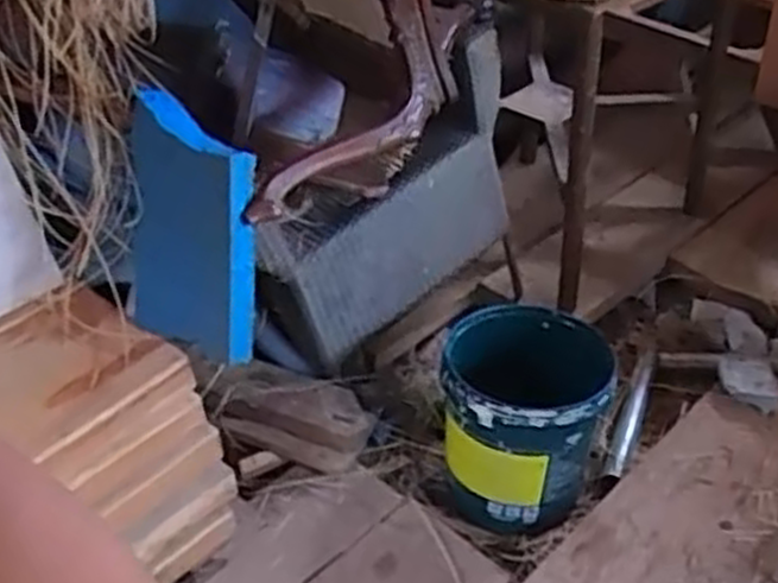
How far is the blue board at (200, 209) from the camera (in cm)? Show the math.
Opposite edges: (176, 99), (176, 339)
True size ≈ 37.9 cm
Size in pixels = 339 - 99 = 240 px
Focal length ≈ 940 px
Depth = focal length * true size / size in pixels = 940 * 37.9 / 240 = 148.4 cm
